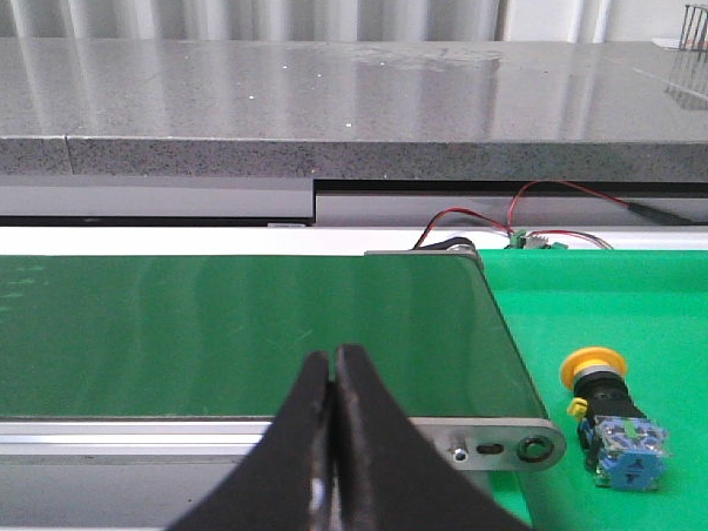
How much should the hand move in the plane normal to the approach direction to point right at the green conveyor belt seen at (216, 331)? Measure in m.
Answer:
0.065 left; 0.089 down
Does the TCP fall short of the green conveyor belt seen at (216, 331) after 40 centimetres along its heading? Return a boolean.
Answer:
False
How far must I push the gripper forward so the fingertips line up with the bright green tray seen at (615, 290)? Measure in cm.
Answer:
32.8
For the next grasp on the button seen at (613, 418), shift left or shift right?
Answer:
right
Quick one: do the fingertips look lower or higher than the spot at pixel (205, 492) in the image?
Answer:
Higher
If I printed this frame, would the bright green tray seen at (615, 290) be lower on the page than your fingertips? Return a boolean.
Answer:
False
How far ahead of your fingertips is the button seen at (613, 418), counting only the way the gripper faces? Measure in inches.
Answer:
6.2
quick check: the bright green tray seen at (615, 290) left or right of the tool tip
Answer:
right
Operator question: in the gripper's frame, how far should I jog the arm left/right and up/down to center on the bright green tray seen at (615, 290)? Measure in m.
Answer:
0.226 right; 0.135 down
